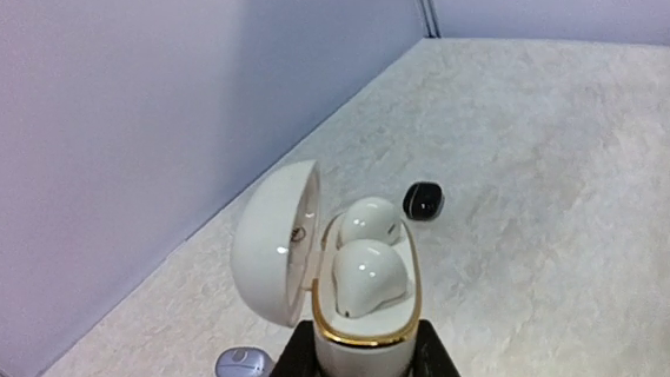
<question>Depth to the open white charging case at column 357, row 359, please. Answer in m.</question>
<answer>I'd estimate 0.07 meters.</answer>
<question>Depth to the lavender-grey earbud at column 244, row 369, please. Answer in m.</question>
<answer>I'd estimate 0.34 meters.</answer>
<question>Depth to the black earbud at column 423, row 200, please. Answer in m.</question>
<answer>I'd estimate 0.48 meters.</answer>
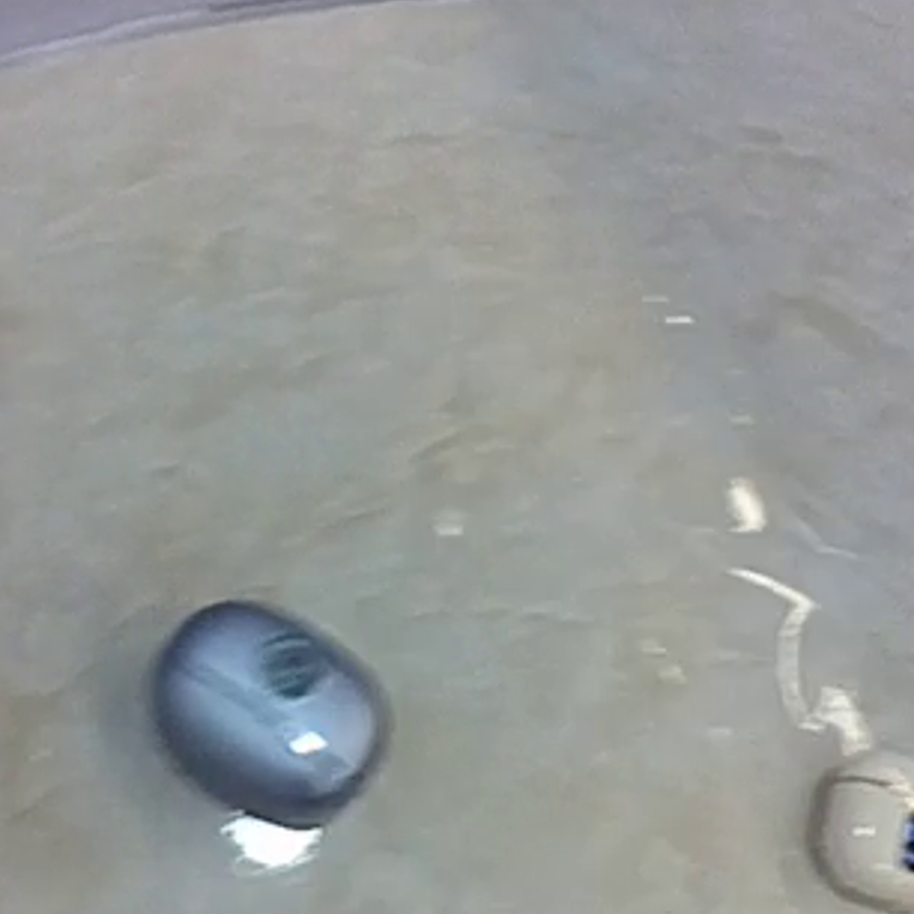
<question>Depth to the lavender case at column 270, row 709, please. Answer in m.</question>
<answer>I'd estimate 0.25 meters.</answer>
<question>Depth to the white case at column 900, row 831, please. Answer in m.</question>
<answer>I'd estimate 0.29 meters.</answer>
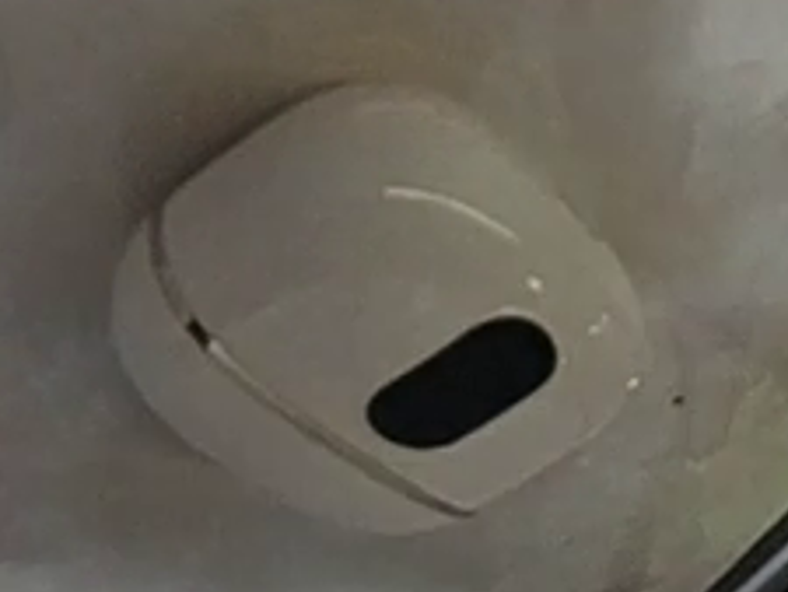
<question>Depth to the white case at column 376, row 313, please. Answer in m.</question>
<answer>I'd estimate 0.11 meters.</answer>
